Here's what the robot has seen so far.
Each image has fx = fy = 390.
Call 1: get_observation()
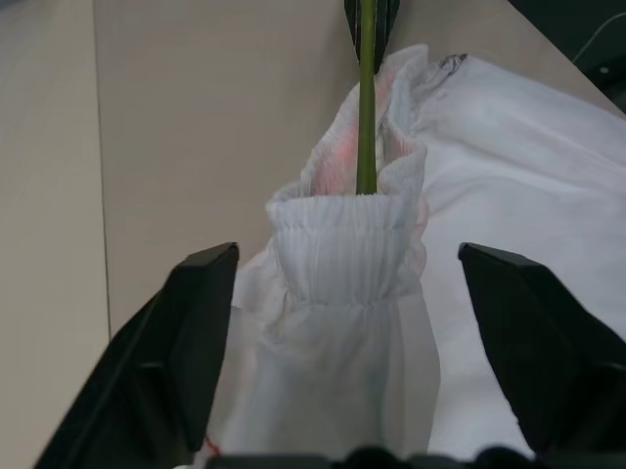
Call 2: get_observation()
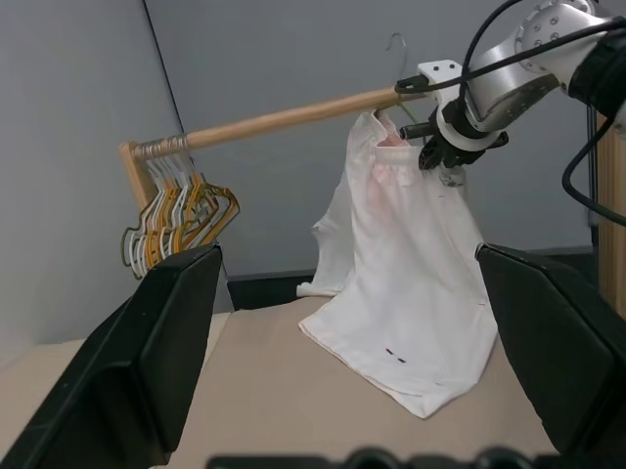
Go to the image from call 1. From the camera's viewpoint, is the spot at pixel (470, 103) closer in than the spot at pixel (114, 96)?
yes

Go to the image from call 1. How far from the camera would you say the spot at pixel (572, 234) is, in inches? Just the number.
8.6

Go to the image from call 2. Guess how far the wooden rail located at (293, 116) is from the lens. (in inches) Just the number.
24.4

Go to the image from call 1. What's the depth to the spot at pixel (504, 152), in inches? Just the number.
9.6

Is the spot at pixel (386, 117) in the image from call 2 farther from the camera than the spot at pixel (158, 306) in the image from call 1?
yes

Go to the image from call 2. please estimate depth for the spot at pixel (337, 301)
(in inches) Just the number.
24.3

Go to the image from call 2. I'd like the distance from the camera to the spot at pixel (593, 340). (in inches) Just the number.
2.5

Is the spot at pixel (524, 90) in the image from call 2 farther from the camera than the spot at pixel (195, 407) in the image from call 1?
yes

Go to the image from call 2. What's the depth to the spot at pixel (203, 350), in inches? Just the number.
3.4

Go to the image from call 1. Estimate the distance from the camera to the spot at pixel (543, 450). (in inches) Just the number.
2.8

